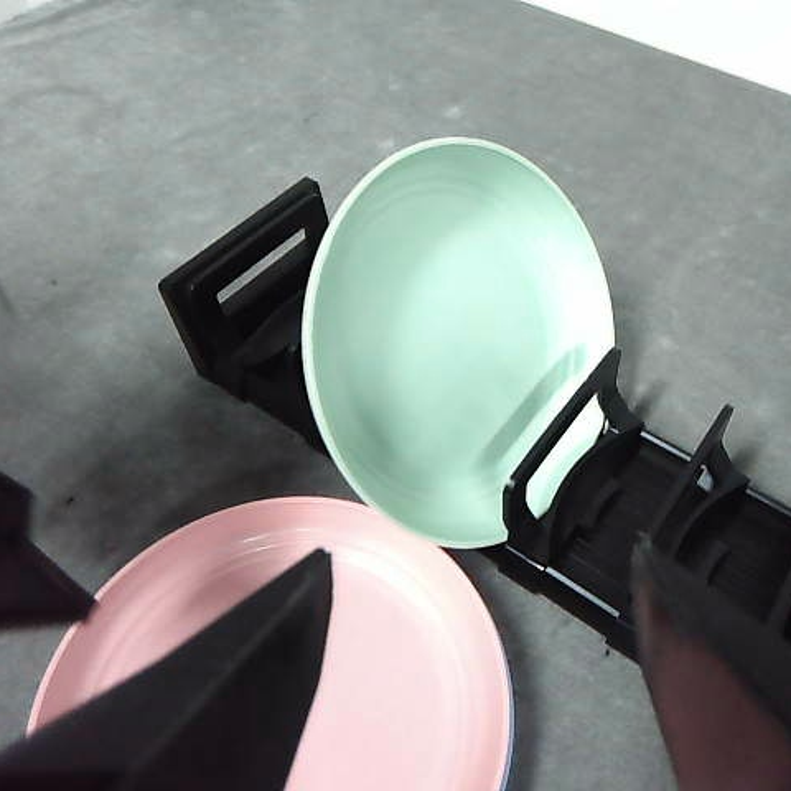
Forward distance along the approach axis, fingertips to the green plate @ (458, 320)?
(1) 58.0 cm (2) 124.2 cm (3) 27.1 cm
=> 3
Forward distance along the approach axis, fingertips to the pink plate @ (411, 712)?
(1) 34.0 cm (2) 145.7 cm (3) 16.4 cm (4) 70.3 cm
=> 3
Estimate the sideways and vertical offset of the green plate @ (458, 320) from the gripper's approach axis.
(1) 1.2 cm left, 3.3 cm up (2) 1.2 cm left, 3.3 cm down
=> 2
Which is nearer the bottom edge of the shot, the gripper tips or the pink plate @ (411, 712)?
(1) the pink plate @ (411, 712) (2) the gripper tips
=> 1
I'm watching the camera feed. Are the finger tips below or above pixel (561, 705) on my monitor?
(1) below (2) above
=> 2
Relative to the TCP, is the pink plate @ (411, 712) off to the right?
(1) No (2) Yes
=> 1
